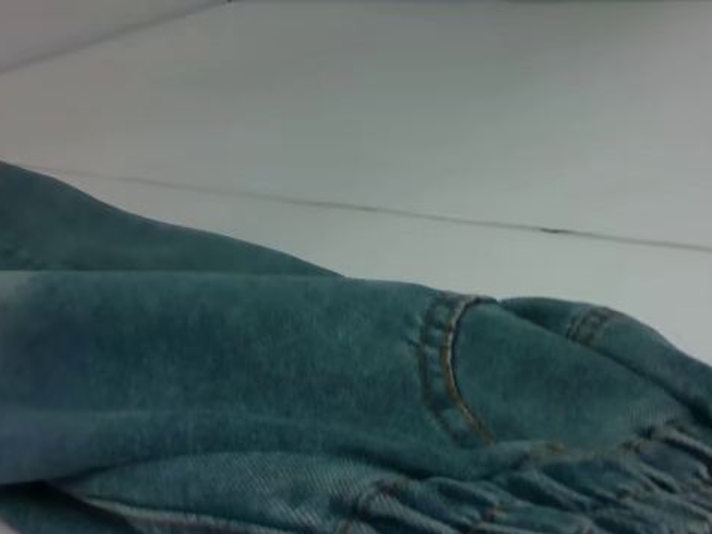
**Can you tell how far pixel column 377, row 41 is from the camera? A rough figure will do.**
I'd say 91 cm.

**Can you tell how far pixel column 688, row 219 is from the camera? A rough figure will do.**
Around 44 cm.

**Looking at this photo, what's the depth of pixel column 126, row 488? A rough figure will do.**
The depth is 24 cm.

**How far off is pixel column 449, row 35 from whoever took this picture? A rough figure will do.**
Maybe 90 cm.

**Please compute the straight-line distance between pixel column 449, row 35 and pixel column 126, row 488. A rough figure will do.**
73 cm

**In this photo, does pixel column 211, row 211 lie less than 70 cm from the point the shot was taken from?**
Yes.

